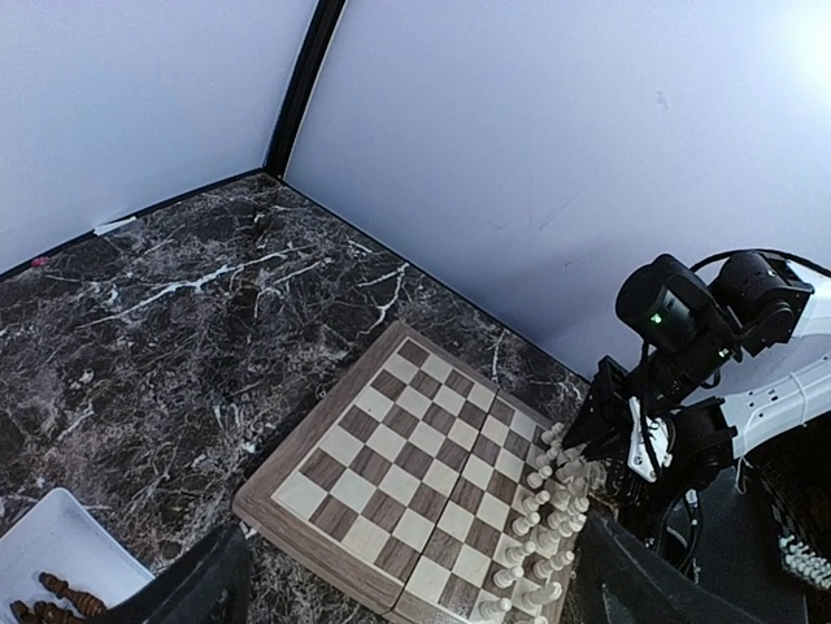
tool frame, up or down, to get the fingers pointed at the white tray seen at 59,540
Down.
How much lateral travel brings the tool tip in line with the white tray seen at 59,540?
Left: 0.249 metres.
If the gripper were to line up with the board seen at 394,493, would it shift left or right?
Left.
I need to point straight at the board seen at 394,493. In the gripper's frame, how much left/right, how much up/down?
Left: 0.012 metres, down: 0.193 metres.
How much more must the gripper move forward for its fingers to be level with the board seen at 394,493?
0.199 metres.
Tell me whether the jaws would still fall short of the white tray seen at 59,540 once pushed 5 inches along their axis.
No.
